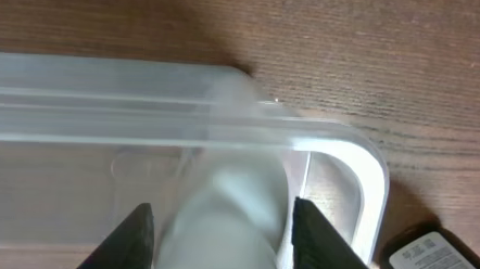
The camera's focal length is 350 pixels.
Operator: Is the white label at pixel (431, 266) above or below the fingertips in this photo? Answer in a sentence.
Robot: In the photo, the white label at pixel (431, 266) is below the fingertips.
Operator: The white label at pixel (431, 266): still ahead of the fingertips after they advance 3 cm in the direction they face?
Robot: yes
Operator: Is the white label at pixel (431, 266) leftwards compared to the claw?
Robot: no
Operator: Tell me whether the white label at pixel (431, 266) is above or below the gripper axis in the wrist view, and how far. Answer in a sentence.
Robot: The vertical component of the white label at pixel (431, 266)'s offset from the gripper axis, in the wrist image, is 10.5 cm down.
